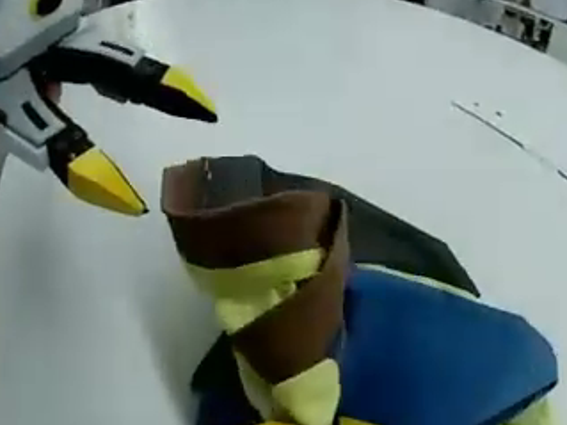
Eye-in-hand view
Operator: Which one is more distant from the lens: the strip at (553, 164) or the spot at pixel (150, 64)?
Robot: the strip at (553, 164)
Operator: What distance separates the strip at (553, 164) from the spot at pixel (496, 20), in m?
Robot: 2.869 m
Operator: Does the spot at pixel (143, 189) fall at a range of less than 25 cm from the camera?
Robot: nope
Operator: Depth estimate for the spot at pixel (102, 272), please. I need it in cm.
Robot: 25.4 cm
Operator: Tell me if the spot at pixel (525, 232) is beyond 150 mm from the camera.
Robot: yep
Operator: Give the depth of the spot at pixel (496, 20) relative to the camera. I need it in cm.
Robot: 237.5 cm
